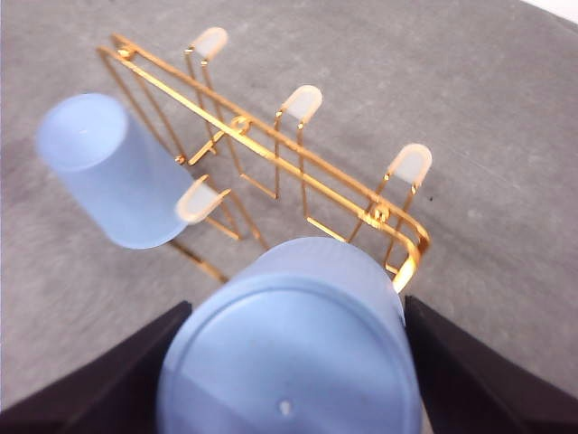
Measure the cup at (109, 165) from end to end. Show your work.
Real span ≈ 12.3 cm
Opposite edges: (50, 111), (181, 231)
Span in the image = sqrt((181 - 50)^2 + (231 - 111)^2) = 178 px
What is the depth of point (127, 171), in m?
0.261
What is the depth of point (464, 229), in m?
0.372
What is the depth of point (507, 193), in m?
0.384
